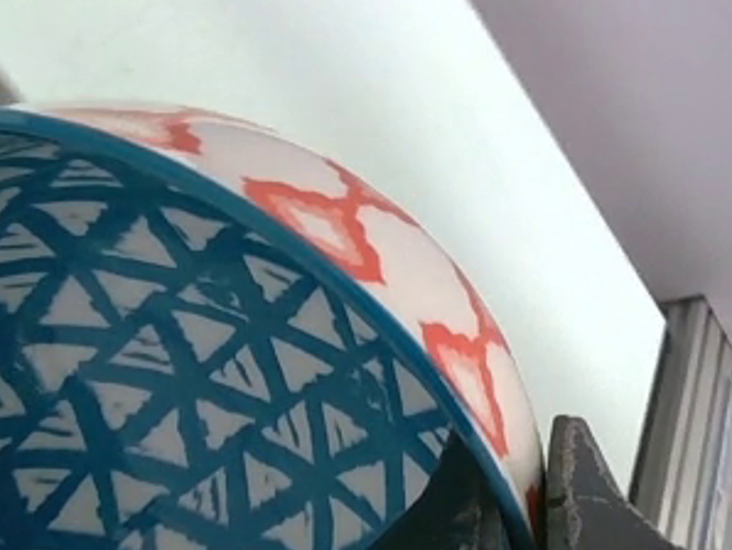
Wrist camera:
Using depth, how far is the point at (517, 313) from the blue patterned bowl at (89, 389)? A rough figure will do. 14 inches
Using depth, how far is the point at (639, 266) from the point at (504, 6)? A rough figure will do. 9 inches
Using depth, how far is the point at (70, 219) from the point at (320, 178)? A rough figure will do. 2 inches
Using depth, how far is the point at (541, 548) from the point at (241, 367)? A rough figure will do. 4 inches
